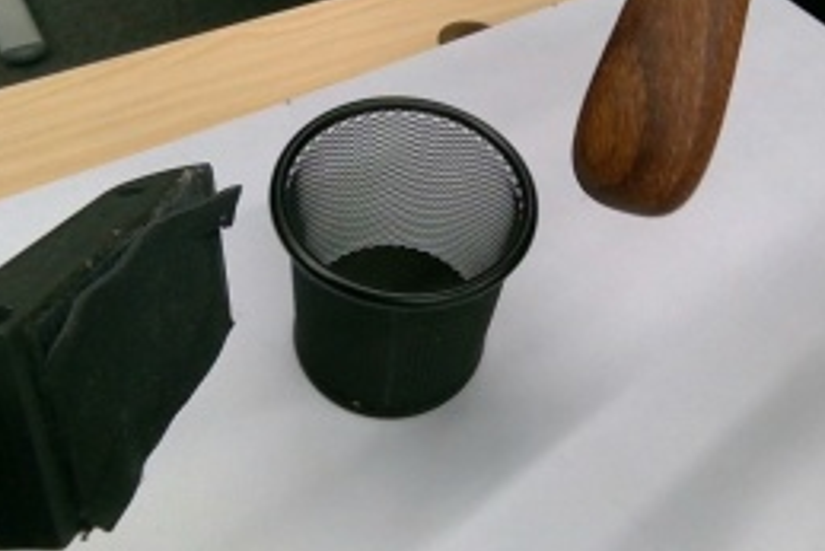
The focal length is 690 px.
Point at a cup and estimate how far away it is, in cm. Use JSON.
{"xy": [402, 195], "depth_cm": 29.7}
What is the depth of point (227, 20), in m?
1.387
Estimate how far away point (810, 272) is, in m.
0.372
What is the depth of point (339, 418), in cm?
27.7
